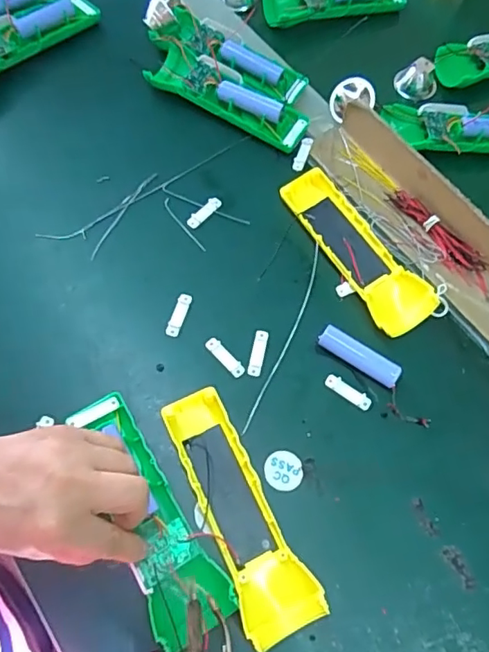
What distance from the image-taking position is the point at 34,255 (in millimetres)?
468

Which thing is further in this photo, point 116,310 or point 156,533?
point 116,310

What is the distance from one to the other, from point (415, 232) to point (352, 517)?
0.811 ft

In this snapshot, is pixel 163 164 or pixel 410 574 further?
pixel 163 164

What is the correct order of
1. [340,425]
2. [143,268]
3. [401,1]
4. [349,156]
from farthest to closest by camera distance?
[401,1] → [349,156] → [143,268] → [340,425]

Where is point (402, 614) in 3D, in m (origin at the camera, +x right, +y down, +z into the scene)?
(0.104, 0.189, 0.375)

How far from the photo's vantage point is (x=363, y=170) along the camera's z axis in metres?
0.51

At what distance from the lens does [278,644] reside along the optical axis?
361 mm

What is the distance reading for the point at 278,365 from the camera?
17.10 inches

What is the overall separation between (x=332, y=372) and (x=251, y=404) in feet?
0.22

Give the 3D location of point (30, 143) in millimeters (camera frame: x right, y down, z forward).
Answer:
(-208, -178, 519)

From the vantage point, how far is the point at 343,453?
1.354 feet

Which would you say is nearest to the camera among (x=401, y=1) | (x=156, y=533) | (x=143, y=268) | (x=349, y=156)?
(x=156, y=533)

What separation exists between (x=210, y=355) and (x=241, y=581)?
16.0 cm

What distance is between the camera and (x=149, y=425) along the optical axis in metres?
0.41

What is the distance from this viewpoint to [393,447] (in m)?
0.41

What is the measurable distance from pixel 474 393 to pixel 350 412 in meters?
0.10

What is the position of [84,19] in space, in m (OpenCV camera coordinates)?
(-0.173, -0.333, 0.569)

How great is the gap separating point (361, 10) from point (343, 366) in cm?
43.6

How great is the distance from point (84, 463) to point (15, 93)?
41.6 centimetres

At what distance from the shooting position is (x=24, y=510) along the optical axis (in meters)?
0.29

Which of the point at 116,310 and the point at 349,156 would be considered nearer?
the point at 116,310

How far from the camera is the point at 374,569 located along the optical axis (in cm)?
38.5
